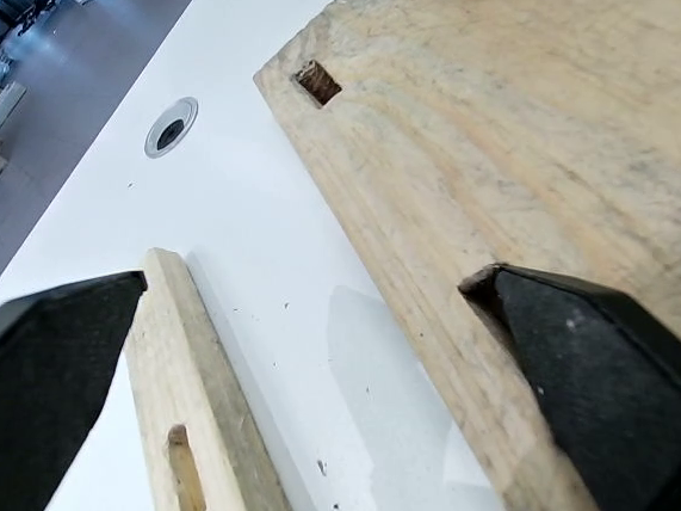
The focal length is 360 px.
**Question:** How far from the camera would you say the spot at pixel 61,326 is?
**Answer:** 67 millimeters

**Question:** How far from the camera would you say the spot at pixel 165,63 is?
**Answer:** 350 millimeters

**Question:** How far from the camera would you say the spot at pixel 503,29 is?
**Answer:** 130 millimeters

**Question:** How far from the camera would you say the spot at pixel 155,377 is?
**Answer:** 147 millimeters

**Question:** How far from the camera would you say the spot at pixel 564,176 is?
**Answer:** 99 millimeters

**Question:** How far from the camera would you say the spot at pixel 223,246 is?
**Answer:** 190 millimeters

